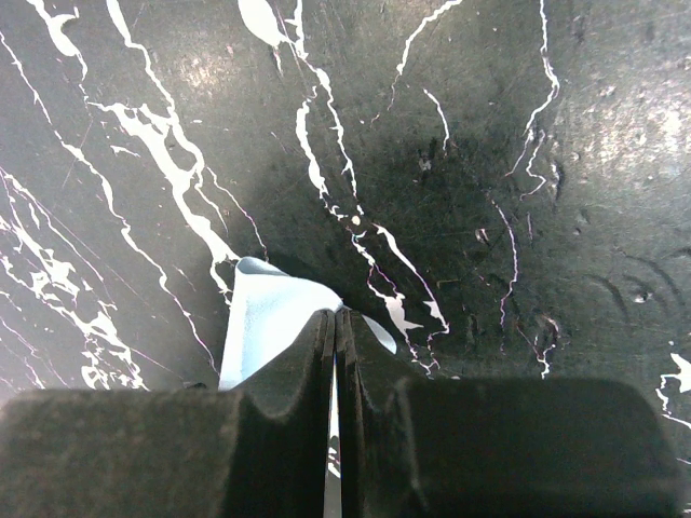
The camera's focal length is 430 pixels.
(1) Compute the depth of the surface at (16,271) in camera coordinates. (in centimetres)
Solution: 21.0
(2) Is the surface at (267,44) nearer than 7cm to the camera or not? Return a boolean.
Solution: false
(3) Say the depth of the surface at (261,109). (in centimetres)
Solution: 12.2
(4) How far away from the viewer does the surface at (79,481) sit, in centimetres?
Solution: 3.5
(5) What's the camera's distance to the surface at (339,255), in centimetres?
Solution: 14.0
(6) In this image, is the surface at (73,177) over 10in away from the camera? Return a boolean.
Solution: false
